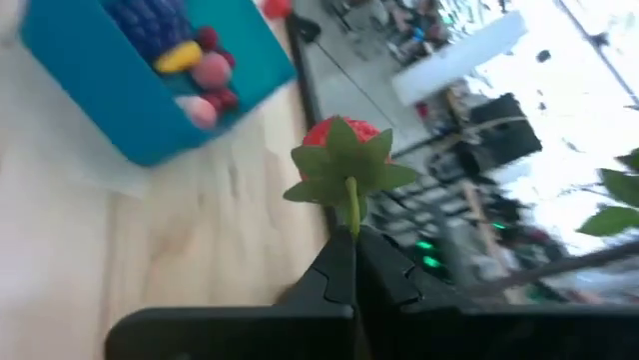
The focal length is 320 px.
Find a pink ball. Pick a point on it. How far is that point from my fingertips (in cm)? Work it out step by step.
Where the fingertips would meet: pixel (351, 236), depth ≈ 10.9 cm
Pink ball: pixel (212, 70), depth ≈ 28.4 cm
Ahead = object depth - fingertip depth = 28.4 - 10.9 = 17.5 cm
Right of the fingertips ≈ -10.6 cm
Down from the fingertips ≈ -11.6 cm
Distance = √(ahead² + right² + down²) = √(17.5² + (-10.6)² + (-11.6)²) = 23.5 cm
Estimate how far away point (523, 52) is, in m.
3.615
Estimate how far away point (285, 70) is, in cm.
33.2
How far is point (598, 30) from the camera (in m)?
3.115
